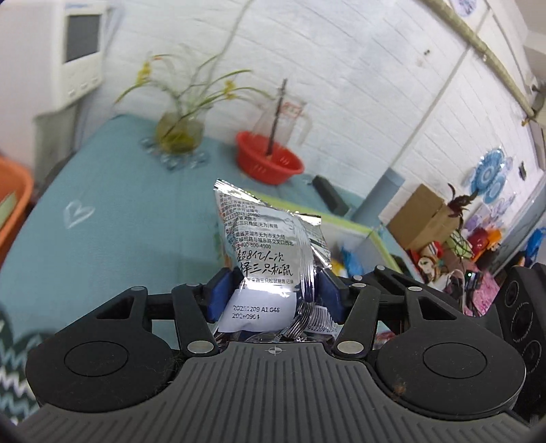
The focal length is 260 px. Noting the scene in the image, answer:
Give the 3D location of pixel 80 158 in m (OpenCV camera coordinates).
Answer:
(-0.352, -0.097, 0.341)

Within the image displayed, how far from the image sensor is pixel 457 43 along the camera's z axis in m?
0.564

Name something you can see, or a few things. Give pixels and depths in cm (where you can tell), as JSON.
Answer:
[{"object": "red basket", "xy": [271, 161]}, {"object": "silver snack packet", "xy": [270, 252], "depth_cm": 13.3}, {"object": "teal-covered worktop", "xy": [113, 218], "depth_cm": 30.1}]

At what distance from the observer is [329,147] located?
2.498 feet

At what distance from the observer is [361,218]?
67.9 centimetres

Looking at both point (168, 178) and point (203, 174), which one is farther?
point (203, 174)

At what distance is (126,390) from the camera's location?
1.57 inches

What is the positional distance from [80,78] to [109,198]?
0.294 m

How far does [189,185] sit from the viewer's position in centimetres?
45.4

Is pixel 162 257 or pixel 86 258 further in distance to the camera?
pixel 162 257

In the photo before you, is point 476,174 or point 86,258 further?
point 476,174

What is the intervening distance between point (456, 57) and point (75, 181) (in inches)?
43.85

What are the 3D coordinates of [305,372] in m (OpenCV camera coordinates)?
(0.006, 0.038, 0.052)

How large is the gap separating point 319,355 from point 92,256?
29.9cm

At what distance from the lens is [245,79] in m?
0.578

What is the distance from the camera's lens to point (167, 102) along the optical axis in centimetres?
56.2

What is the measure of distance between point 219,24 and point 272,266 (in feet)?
1.968

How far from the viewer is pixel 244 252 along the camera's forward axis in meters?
0.129
